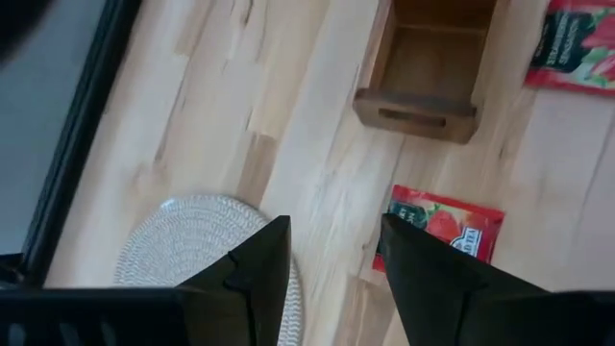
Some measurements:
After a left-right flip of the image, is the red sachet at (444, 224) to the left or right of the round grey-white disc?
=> left
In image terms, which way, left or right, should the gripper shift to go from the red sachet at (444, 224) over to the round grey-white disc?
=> left
